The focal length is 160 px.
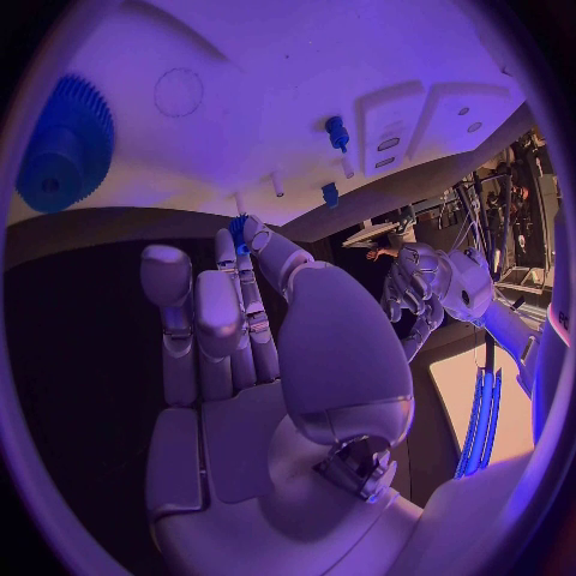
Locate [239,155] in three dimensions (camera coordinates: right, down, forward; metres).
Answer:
(-0.032, -0.077, 0.099)

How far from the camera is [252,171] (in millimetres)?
123

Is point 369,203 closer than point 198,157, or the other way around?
point 198,157

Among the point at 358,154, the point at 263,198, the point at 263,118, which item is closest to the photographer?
the point at 263,118

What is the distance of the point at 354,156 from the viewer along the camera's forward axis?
13.8 cm

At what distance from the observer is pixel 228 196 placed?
0.145 m

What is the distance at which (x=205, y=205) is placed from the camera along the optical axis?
0.145m

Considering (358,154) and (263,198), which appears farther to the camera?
(263,198)

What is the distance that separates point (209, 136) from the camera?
74 millimetres

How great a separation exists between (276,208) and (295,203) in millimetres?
29

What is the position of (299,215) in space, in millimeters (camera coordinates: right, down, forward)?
(29, -104, 278)

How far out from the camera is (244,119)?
72 mm

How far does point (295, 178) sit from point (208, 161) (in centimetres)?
9.4

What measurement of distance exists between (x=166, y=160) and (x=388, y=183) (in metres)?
0.317

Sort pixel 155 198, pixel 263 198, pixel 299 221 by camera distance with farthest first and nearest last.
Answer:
pixel 299 221
pixel 263 198
pixel 155 198

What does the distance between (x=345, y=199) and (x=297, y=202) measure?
11.6cm

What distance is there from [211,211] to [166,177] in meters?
0.076

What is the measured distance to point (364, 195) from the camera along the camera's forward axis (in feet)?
0.878

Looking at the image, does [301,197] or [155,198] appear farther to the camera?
[301,197]

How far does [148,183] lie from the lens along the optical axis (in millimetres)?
80

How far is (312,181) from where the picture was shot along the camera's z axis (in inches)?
6.85

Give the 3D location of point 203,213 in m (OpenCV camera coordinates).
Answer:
(-0.088, -0.066, 0.159)

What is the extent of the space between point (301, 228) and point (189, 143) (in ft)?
1.126
